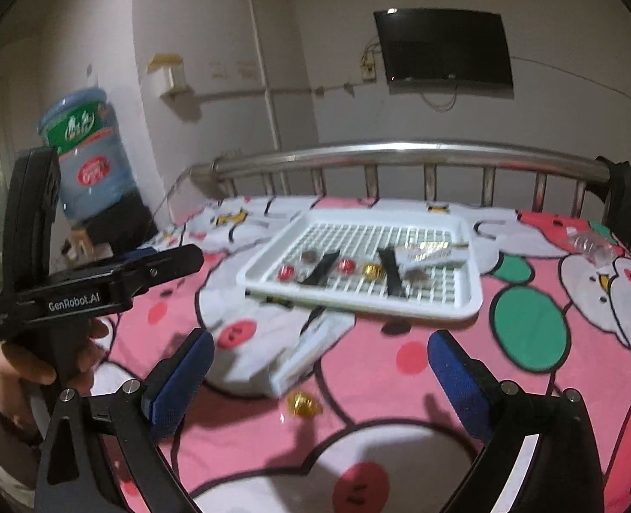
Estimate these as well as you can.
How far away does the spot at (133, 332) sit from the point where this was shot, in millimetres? 322
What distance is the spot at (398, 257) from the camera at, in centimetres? 35.2
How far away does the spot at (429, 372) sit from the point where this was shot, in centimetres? 22.1
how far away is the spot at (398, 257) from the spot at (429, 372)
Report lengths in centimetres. 17.2
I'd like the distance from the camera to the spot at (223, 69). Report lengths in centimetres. 76.7
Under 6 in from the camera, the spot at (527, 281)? Nope
